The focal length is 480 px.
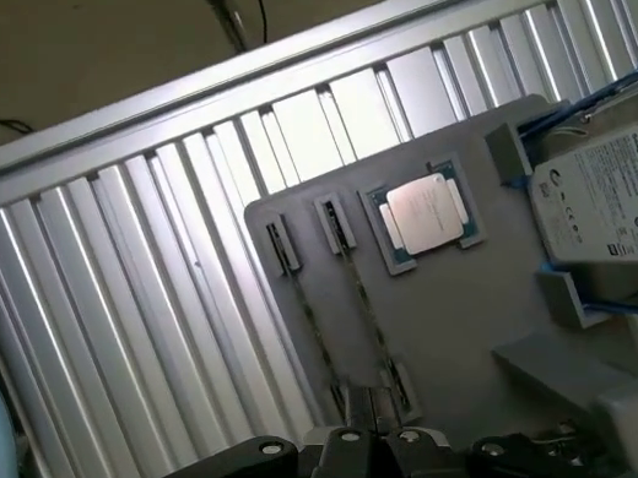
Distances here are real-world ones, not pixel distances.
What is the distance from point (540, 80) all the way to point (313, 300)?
0.679ft

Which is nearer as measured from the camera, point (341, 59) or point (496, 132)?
point (496, 132)

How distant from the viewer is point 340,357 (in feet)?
0.996

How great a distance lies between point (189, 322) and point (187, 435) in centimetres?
7.5

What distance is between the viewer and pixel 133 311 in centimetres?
31.6

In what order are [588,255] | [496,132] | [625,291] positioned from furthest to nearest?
[496,132], [588,255], [625,291]

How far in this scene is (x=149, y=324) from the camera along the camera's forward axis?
0.317m

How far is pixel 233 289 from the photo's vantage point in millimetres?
316

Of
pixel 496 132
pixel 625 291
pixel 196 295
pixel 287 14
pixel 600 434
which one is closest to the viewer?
pixel 600 434

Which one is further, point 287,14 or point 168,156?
point 287,14

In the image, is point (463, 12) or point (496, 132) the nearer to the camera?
point (496, 132)

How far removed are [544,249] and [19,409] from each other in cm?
35.8

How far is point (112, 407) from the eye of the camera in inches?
12.35

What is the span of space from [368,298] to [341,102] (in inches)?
5.03

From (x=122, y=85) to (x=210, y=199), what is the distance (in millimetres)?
1013

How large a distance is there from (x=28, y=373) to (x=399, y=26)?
13.18 inches

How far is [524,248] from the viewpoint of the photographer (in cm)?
30.4

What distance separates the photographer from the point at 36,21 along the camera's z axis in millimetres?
1204

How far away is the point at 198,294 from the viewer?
31.7cm

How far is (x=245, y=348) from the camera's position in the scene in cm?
31.5

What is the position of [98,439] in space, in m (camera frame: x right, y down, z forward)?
(-0.145, 0.133, 0.313)

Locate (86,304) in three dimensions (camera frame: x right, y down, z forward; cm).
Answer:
(-15.2, 4.3, 31.7)

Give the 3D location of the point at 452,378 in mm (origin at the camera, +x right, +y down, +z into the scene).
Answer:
(85, 89, 302)
